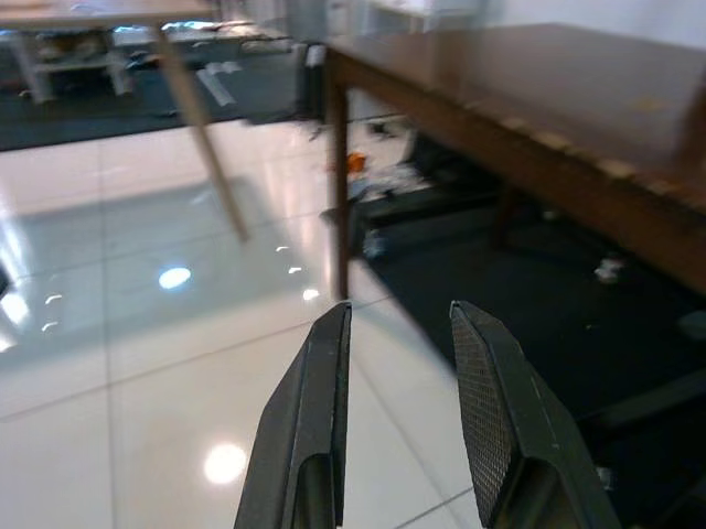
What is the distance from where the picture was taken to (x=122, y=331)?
1138mm

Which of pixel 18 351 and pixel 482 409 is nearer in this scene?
pixel 482 409

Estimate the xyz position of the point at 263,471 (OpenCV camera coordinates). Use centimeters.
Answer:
(-1.4, 3.3, 6.8)

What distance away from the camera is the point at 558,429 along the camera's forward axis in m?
0.068

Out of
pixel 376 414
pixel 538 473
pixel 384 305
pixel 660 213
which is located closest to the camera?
pixel 538 473

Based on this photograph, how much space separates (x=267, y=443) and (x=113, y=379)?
3.628ft

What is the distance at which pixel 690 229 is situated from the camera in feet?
1.197

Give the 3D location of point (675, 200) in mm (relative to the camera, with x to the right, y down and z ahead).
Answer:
(268, -49, 369)

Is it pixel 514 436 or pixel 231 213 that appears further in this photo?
pixel 231 213

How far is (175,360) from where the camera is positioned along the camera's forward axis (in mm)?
1057

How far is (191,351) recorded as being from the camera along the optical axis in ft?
3.556

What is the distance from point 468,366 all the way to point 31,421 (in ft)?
3.692

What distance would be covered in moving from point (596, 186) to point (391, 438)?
2.183ft

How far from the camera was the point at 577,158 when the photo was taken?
441mm

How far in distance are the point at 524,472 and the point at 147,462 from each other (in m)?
0.964

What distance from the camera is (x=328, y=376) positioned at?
79 millimetres

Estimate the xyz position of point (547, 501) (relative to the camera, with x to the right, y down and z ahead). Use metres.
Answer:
(0.030, 0.037, 0.068)

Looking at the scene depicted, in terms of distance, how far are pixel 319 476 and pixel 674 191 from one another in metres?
0.417

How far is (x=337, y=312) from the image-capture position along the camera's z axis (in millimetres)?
107

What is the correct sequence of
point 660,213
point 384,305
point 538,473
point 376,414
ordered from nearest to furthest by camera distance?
point 538,473, point 660,213, point 376,414, point 384,305

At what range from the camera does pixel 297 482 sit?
6.5 cm

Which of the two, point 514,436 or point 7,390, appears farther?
point 7,390

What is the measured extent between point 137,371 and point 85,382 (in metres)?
0.109
